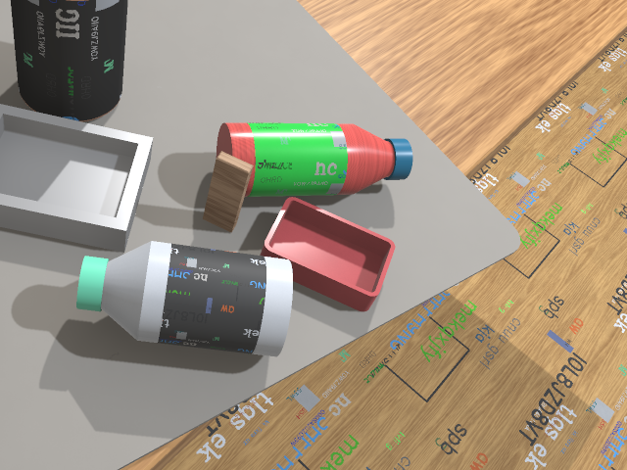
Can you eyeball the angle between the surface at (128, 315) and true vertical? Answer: 16°
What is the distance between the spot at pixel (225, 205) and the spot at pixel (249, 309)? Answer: 0.10 m
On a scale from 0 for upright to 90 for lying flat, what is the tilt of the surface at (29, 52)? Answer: 0°
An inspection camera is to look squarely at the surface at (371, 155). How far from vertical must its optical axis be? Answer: 42°
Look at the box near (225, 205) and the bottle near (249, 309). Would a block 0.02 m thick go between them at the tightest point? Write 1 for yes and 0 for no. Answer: 1
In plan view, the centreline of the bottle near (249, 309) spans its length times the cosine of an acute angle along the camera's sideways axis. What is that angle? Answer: 1°
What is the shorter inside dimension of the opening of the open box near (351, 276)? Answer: 0.05 m
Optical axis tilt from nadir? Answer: 40°
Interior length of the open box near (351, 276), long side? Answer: 0.07 m
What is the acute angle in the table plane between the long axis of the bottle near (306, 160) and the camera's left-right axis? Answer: 14°
